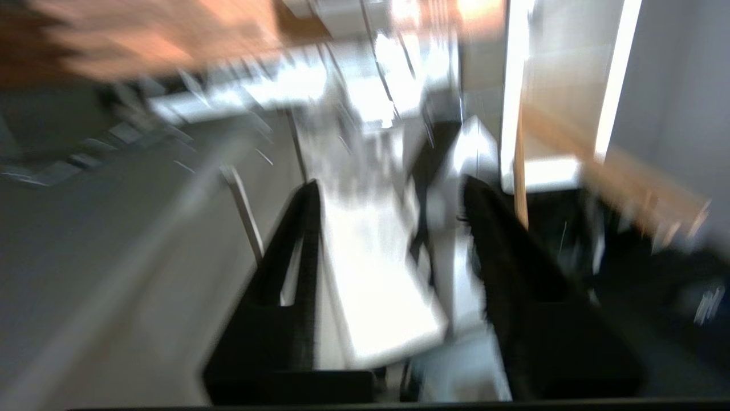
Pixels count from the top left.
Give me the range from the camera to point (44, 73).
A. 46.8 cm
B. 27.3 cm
B
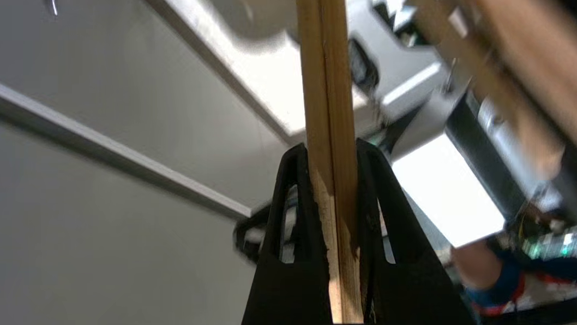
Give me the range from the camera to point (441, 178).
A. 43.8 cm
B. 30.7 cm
B
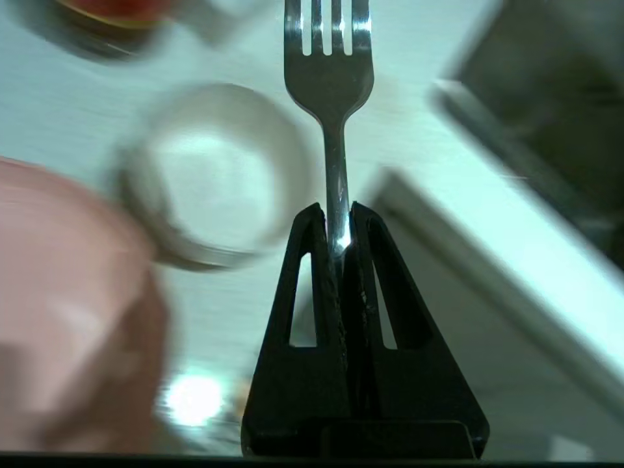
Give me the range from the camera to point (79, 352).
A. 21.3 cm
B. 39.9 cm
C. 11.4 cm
A
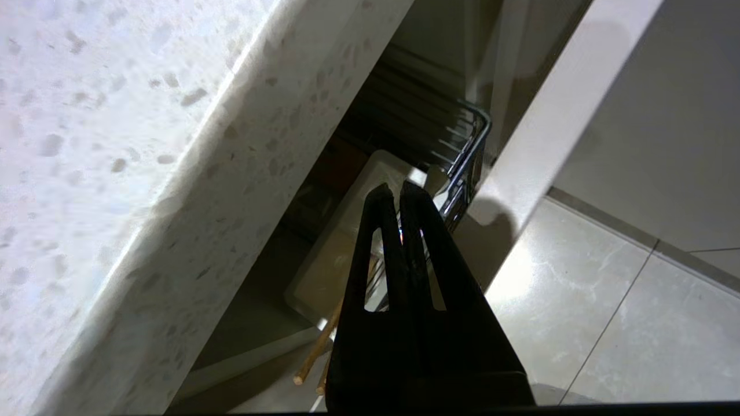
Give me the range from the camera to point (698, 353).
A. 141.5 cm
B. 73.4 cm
B
